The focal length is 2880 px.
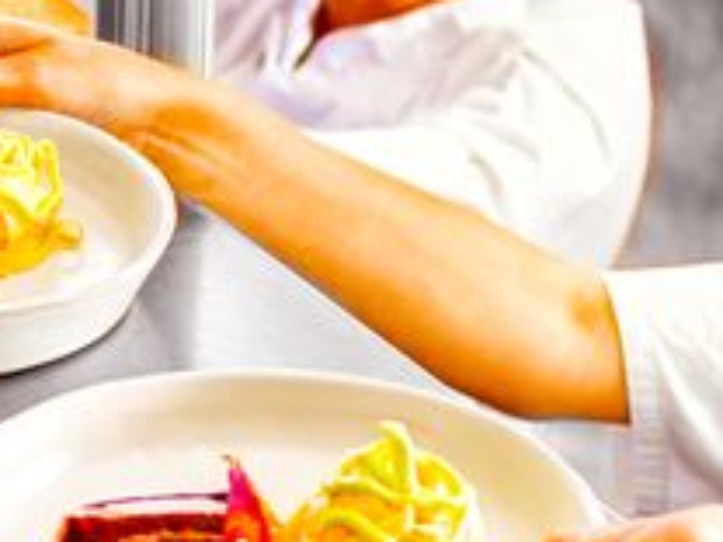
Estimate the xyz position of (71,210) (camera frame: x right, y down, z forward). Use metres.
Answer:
(-0.17, -0.04, 1.68)

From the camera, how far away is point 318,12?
290 centimetres

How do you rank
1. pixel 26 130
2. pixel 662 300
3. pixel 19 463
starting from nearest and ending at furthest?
pixel 19 463, pixel 26 130, pixel 662 300

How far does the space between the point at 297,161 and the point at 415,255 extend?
0.14 metres

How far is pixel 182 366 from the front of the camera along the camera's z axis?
1542mm

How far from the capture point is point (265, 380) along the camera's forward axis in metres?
1.46

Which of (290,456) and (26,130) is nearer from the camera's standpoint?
(290,456)

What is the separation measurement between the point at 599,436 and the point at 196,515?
1.37 m

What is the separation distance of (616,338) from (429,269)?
20 cm

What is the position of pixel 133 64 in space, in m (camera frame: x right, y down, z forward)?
(-0.14, -0.13, 1.79)

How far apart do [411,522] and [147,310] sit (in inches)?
14.6

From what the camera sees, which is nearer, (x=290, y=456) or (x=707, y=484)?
(x=290, y=456)

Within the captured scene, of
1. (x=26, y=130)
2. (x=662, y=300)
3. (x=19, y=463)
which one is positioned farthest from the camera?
(x=662, y=300)

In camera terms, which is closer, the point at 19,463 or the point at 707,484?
the point at 19,463

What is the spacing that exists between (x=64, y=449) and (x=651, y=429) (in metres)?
0.91

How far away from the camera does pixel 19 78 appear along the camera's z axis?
1.75 metres

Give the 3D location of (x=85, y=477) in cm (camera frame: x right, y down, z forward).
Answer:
(-13, 10, 142)

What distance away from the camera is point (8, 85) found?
1746 millimetres

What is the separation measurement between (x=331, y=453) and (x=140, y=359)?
6.1 inches

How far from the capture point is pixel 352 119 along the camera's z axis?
2.78m

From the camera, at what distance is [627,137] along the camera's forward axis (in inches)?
108

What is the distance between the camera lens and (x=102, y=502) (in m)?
1.39

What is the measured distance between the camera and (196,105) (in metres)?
1.83
